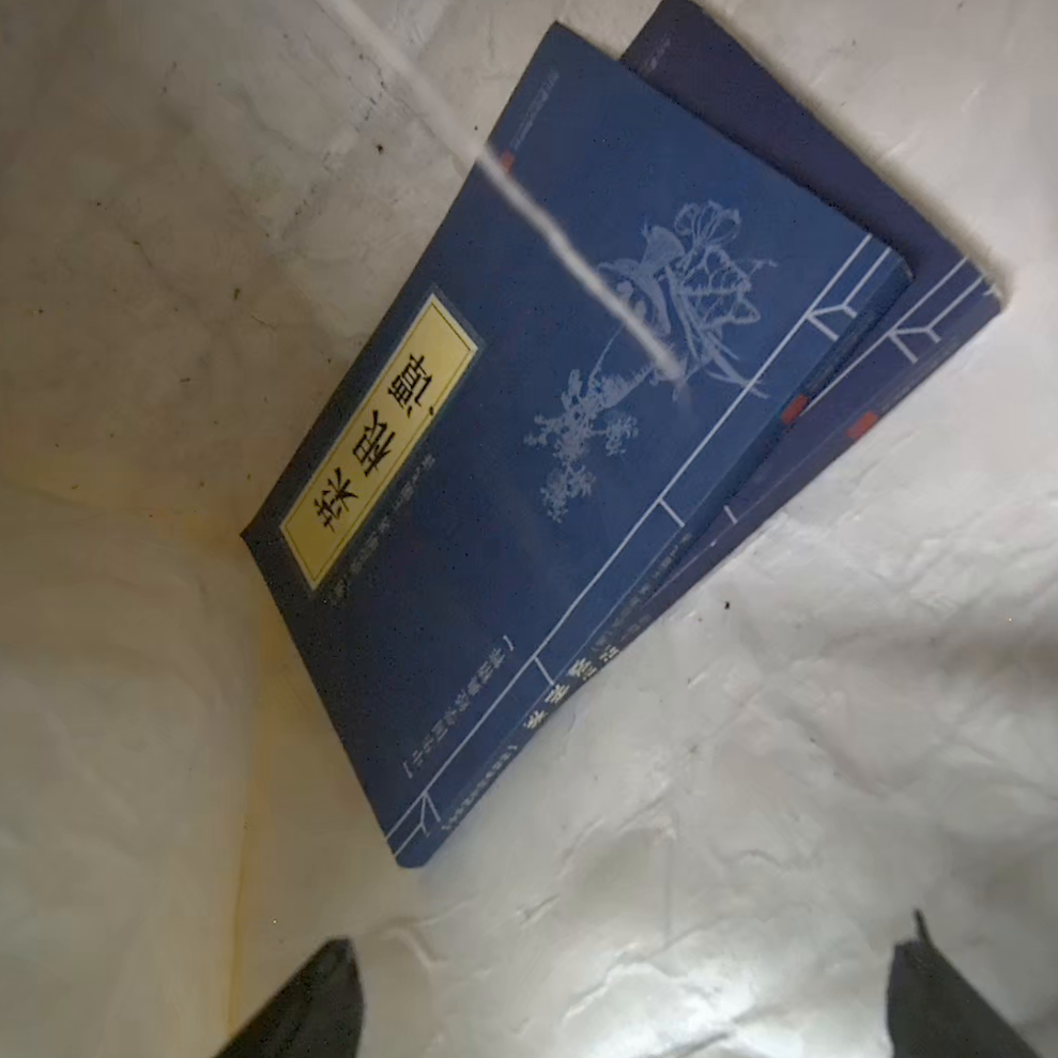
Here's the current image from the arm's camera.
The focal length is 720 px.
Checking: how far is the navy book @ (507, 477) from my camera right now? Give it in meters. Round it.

I'd estimate 0.19 m.

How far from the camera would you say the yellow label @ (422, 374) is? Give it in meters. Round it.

It's 0.21 m away.

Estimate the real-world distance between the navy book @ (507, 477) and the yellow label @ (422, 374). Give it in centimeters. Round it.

About 5 cm, straight-line.

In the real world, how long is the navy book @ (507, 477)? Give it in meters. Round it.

0.18 m end to end.

